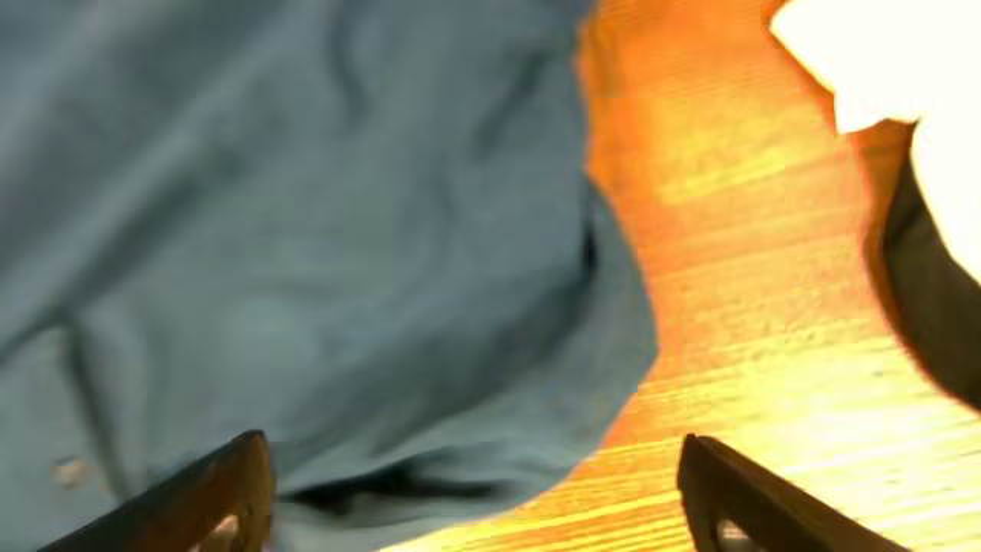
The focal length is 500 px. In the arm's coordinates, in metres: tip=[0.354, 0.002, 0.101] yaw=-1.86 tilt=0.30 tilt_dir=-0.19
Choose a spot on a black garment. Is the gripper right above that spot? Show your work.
Black garment: pixel (935, 290)
Spot straight below the gripper: (495, 324)
Gap right in the image ≈ 0.167 m
Gap up in the image ≈ 0.017 m
Image right, in the arm's axes = (cos(yaw), sin(yaw)) = (cos(-1.86), sin(-1.86)) = (-0.285, -0.958)
Image up, in the arm's axes = (-sin(yaw), cos(yaw)) = (0.958, -0.285)
Move = gap right × image right + gap up × image up = 0.167 × (-0.285, -0.958) + 0.017 × (0.958, -0.285) = (-0.031, -0.165) m
New position = tip + move = (0.354, 0.002) + (-0.031, -0.165) = (0.323, -0.163) m
Distance to move = √((-0.031)² + (-0.165)²) = 0.168 m
Lined up (within 0.02 m)? 0.168 ≥ 0.02, so no
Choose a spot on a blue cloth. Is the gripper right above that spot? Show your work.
Blue cloth: pixel (318, 266)
Spot straight below the gripper: (495, 324)
Gap right in the image ≈ -0.075 m
Gap up in the image ≈ 0.024 m
Image right, in the arm's axes = (cos(yaw), sin(yaw)) = (cos(-1.86), sin(-1.86)) = (-0.285, -0.958)
Image up, in the arm's axes = (-sin(yaw), cos(yaw)) = (0.958, -0.285)
Move = gap right × image right + gap up × image up = -0.075 × (-0.285, -0.958) + 0.024 × (0.958, -0.285) = (0.044, 0.065) m
New position = tip + move = (0.354, 0.002) + (0.044, 0.065) = (0.398, 0.067) m
Distance to move = √(0.044² + 0.065²) = 0.078 m
Lined up (within 0.02 m)? 0.078 ≥ 0.02, so no
